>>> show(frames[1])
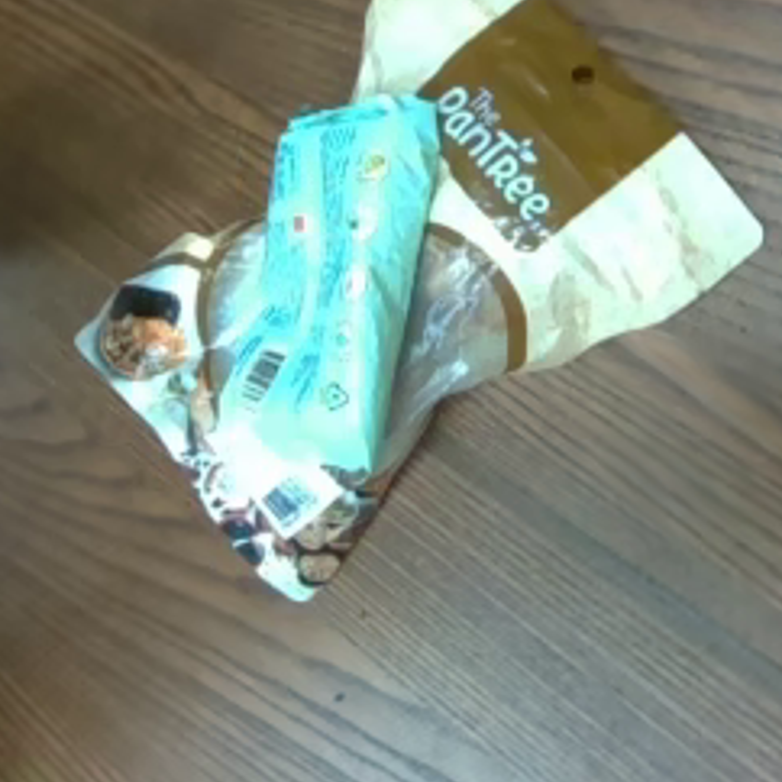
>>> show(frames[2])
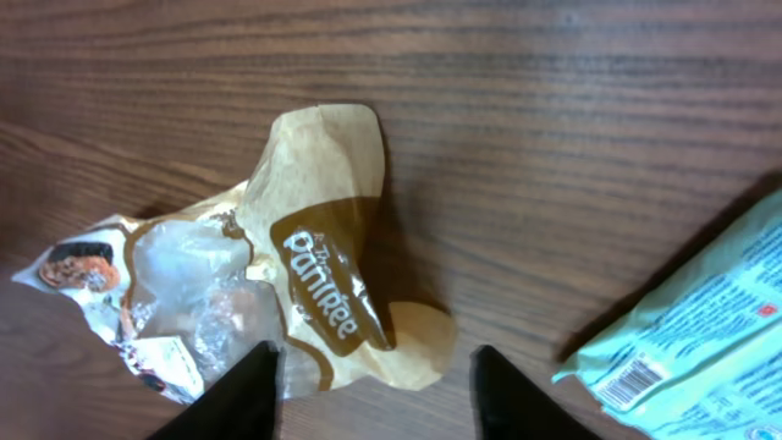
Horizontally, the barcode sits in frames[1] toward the left.
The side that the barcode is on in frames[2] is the right.
